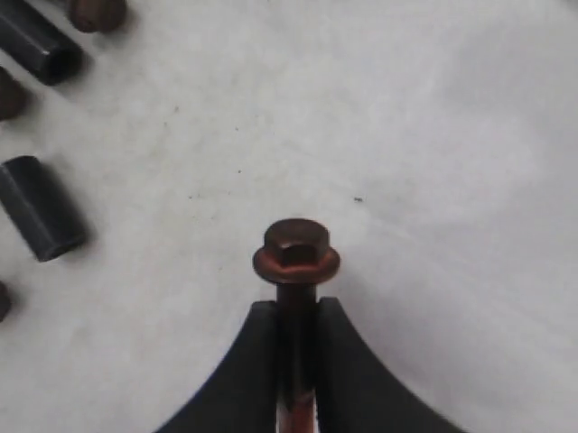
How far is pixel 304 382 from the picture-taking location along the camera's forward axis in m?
0.102

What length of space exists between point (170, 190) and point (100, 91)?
0.042 meters

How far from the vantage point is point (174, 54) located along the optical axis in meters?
0.152

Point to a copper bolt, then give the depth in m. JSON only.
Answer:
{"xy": [296, 253], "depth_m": 0.094}

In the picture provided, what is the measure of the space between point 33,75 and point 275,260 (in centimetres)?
11.1

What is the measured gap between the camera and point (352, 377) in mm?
79

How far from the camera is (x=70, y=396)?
0.174m

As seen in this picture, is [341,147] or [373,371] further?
[341,147]

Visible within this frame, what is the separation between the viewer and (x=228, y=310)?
0.541 ft

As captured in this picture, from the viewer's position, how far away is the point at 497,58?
0.145m

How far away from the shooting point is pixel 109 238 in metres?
0.164

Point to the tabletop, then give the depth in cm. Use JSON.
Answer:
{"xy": [451, 136], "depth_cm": 15.0}

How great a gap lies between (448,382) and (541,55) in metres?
0.117

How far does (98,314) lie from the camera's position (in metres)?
0.169

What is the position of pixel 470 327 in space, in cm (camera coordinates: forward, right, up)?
(15.9, 6.3, -4.6)

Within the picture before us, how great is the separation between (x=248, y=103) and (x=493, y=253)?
0.327ft

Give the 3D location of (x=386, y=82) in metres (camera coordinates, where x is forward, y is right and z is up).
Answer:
(0.149, 0.032, 0.038)
